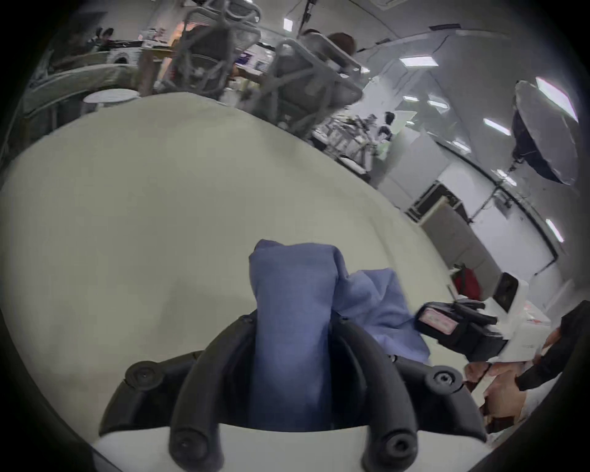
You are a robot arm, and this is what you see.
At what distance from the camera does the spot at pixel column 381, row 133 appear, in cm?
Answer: 234.1 cm
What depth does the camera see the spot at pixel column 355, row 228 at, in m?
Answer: 0.396 m
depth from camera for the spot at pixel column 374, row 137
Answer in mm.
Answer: 2427 mm
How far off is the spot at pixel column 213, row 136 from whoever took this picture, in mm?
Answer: 346 mm
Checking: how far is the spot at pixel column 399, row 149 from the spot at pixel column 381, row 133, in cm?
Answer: 72.6 cm
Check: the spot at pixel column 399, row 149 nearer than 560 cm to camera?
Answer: Yep
